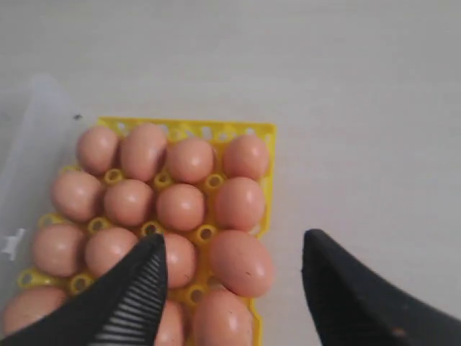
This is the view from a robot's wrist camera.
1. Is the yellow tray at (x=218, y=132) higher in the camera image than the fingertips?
yes
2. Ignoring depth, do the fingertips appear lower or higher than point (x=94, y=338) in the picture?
higher
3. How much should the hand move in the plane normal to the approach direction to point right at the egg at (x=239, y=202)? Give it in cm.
right 0.8 / down 5.7
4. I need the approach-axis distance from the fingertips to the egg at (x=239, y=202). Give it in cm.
15.3
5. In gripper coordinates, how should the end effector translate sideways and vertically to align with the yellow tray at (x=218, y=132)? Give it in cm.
left 0.9 / down 2.4
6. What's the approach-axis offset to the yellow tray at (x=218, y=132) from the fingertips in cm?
23.8
